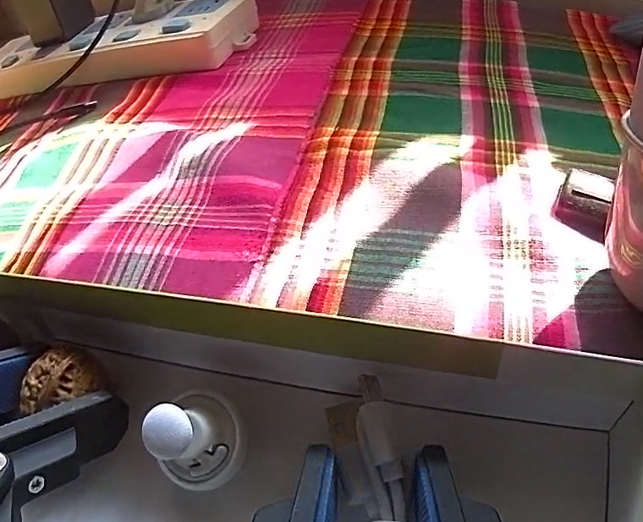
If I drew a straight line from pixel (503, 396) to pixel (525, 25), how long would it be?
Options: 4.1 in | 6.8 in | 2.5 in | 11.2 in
11.2 in
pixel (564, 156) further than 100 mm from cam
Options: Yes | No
Yes
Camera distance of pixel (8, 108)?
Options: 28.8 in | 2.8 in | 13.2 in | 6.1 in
13.2 in
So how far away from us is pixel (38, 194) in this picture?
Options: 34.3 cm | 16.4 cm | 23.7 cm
23.7 cm
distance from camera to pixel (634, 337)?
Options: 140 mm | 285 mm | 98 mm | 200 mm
140 mm
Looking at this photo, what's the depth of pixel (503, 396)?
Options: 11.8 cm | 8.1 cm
11.8 cm
